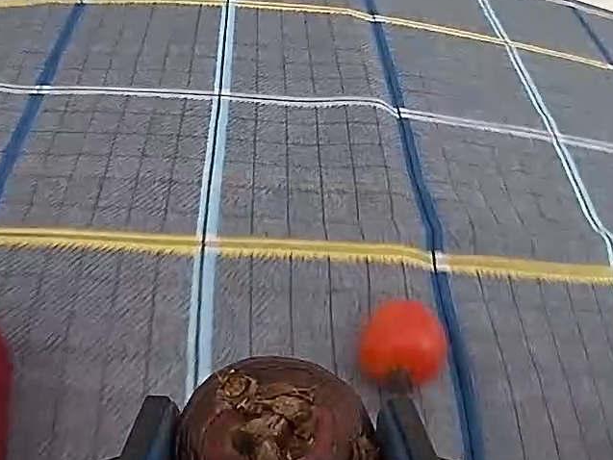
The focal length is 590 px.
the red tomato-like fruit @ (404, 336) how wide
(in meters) 0.032 m
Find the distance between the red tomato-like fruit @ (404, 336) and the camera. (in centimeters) 20.8 cm
